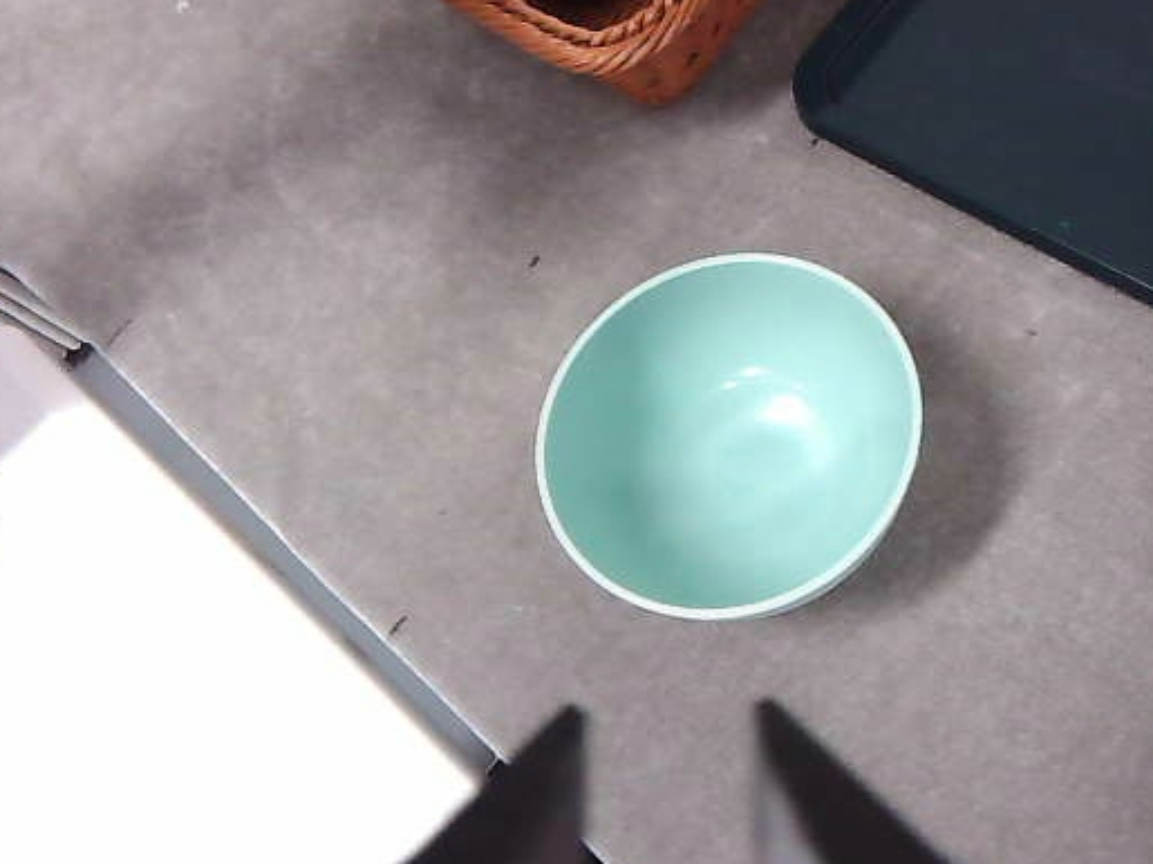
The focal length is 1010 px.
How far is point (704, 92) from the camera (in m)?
0.423
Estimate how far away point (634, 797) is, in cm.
32.9
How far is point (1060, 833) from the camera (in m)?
0.290
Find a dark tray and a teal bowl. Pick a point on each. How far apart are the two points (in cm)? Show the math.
Dark tray: pixel (1151, 117), depth ≈ 35.5 cm
Teal bowl: pixel (728, 428), depth ≈ 35.9 cm
Offset across the image ≈ 18.3 cm
Depth offset = 35.9 - 35.5 = 0.4 cm
Total distance = sqrt(offset across the image^2 + depth offset^2) = sqrt(18.3^2 + 0.4^2) = 18.3 cm
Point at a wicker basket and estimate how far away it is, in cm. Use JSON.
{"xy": [654, 39], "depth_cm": 36.2}
